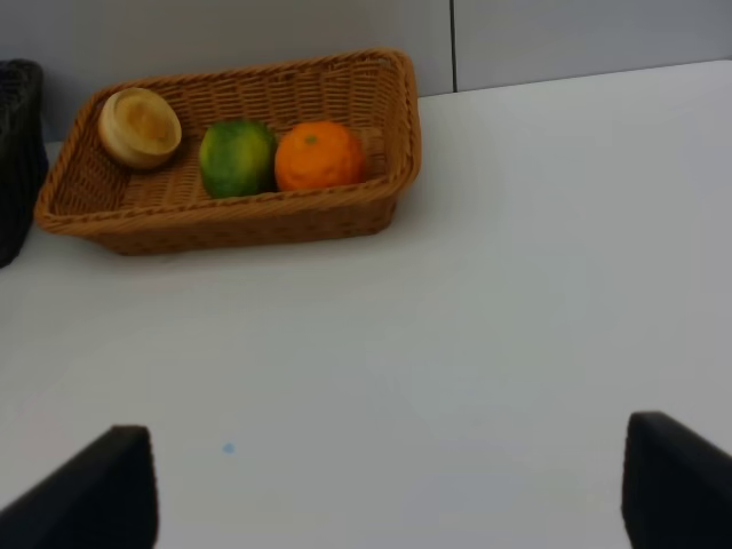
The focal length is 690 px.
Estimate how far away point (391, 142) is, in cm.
58.8
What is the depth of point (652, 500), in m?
0.12
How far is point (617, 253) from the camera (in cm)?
50.7
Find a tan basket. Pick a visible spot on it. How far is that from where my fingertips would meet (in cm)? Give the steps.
Where the fingertips would meet: at (390, 455), depth ≈ 12.0 cm
Tan basket: at (230, 223), depth ≈ 52.7 cm
Ahead = object depth - fingertip depth = 52.7 - 12.0 = 40.7 cm
Right of the fingertips ≈ -10.7 cm
Down from the fingertips ≈ -7.3 cm
Straight-line distance = √(ahead² + right² + down²) = √(40.7² + (-10.7)² + (-7.3)²) = 42.7 cm
